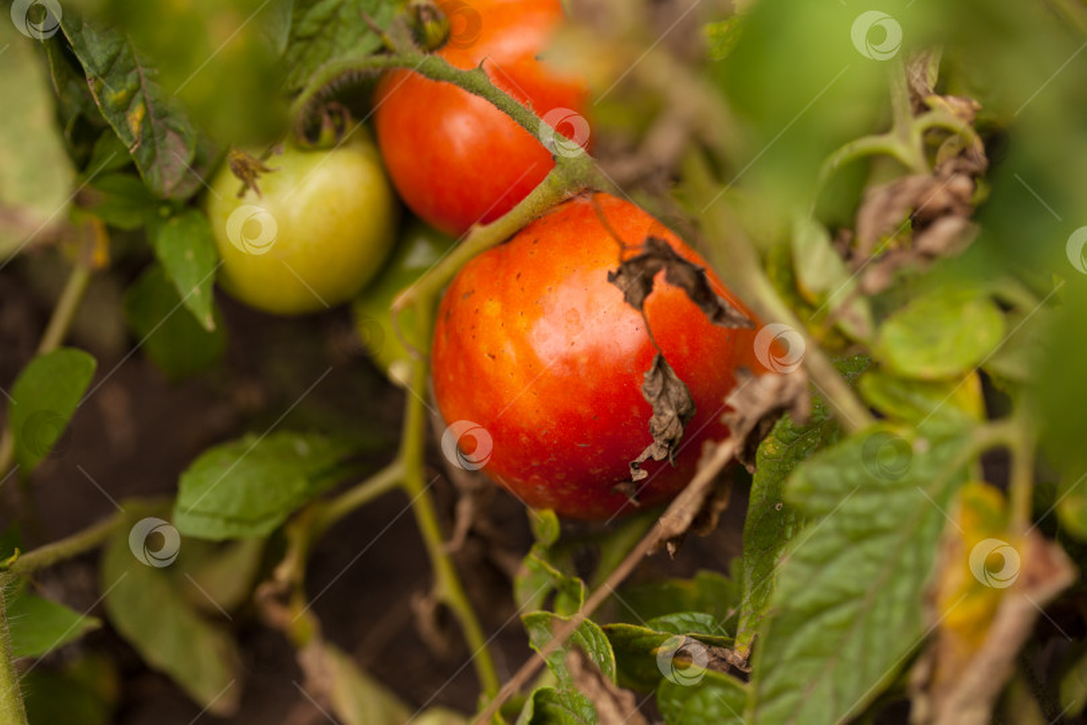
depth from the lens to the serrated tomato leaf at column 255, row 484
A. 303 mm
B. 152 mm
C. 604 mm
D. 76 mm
A.
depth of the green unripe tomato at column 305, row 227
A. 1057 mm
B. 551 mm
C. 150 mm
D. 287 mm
D.
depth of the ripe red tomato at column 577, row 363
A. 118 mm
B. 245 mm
B.
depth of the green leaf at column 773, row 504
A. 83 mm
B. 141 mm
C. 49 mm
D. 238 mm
D.
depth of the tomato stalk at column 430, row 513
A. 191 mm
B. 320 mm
B.
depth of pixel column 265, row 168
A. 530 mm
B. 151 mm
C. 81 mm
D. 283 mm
D.
